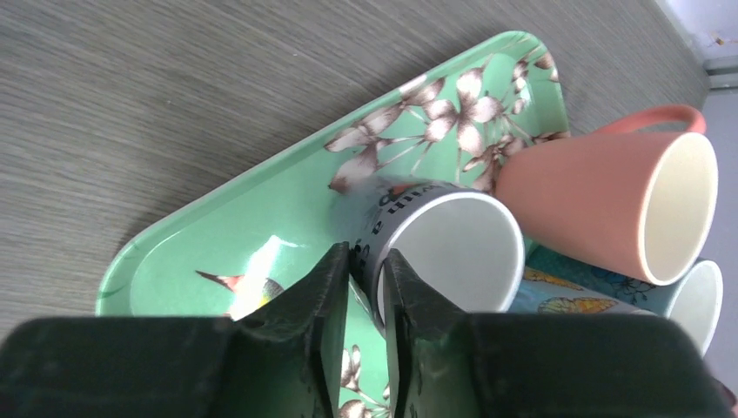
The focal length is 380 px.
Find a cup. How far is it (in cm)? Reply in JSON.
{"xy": [608, 192], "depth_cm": 19.3}
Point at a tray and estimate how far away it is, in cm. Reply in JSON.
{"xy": [244, 239], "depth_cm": 19.3}
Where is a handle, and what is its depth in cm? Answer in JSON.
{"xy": [652, 117], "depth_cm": 24.0}
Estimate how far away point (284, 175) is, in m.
0.197
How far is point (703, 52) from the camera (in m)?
0.401
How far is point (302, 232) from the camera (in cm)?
20.7
